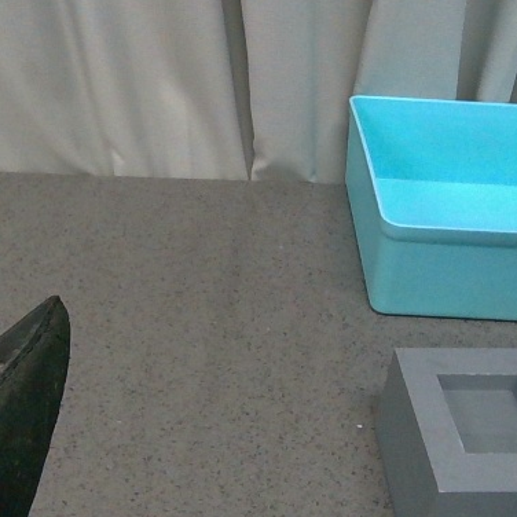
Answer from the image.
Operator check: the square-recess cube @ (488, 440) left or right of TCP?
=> Easy: right.
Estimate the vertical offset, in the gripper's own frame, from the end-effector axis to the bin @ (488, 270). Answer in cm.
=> Go 18.5cm down.
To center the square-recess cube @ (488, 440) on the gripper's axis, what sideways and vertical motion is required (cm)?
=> Move the gripper 12.8cm right and 19.5cm down.
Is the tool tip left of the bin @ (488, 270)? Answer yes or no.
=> yes
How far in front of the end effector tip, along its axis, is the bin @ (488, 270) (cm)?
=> 26.2cm more.
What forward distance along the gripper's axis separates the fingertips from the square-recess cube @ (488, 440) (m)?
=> About 0.118m.
